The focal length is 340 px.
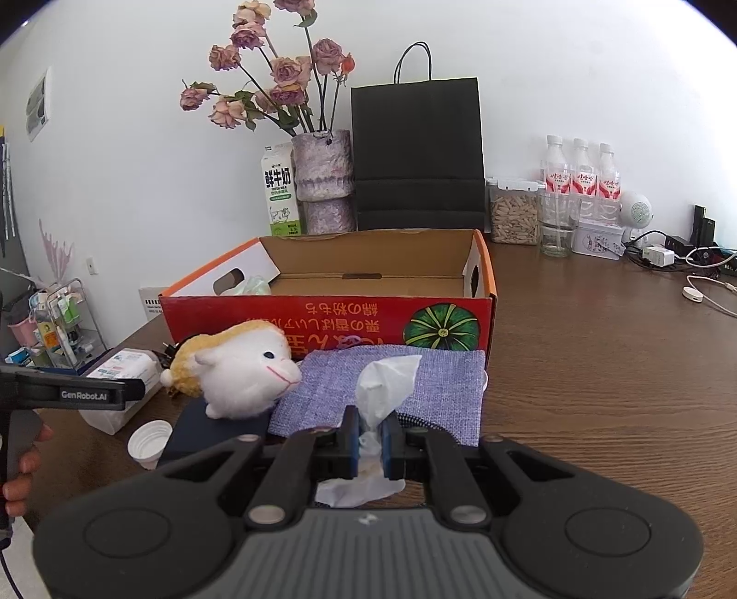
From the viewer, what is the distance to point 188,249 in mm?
989

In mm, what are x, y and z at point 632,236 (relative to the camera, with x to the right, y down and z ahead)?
(573, -210, 563)

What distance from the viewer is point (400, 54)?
0.564 meters

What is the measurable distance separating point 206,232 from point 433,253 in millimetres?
784

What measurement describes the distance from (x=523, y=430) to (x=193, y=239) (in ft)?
3.497

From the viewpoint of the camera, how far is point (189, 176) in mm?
856

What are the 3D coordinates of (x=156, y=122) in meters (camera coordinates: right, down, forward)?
(-0.684, -0.672, 0.784)

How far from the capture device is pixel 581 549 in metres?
0.040

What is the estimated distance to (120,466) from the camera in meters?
0.205

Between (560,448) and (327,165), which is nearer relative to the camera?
(560,448)

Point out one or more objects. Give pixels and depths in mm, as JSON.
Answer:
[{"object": "yellow-and-white plush sheep", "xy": [248, 368], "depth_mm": 191}, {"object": "purple cloth", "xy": [441, 382], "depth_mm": 242}, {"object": "red cardboard box", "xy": [332, 317], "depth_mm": 276}, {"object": "dark blue case", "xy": [212, 433], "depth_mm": 201}, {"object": "white cap", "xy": [147, 442], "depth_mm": 211}, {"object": "crumpled white tissue", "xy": [387, 377], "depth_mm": 124}]

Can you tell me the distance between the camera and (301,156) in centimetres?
63.7

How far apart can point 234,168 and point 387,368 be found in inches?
35.76

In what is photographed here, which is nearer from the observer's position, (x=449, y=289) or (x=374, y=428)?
(x=374, y=428)

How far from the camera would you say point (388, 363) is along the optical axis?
128 mm

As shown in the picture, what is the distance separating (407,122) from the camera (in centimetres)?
56.4

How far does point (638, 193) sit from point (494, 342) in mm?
589

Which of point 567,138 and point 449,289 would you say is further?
point 567,138
